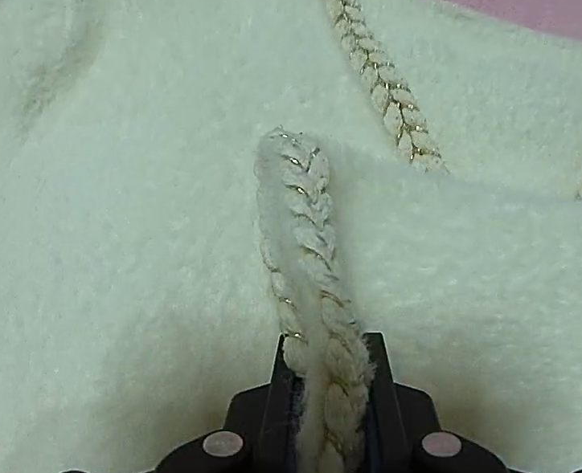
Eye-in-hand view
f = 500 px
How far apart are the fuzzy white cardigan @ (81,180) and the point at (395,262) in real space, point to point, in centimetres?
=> Approximately 10.0 cm.
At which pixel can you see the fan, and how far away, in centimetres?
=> I'd need a view that shows the fan, and this one doesn't.
